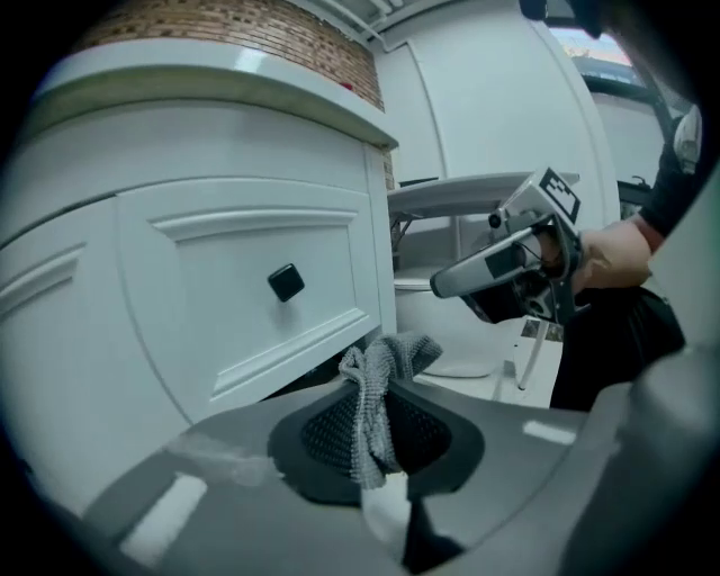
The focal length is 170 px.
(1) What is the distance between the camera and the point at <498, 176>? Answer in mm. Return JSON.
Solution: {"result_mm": 306}
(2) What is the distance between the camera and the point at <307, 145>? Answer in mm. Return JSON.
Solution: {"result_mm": 160}
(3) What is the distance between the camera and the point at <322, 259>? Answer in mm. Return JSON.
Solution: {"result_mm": 200}
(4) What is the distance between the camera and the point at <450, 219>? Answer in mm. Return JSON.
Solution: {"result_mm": 958}
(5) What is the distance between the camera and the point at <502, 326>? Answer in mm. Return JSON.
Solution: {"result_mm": 484}
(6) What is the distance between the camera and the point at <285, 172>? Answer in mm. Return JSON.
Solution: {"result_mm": 148}
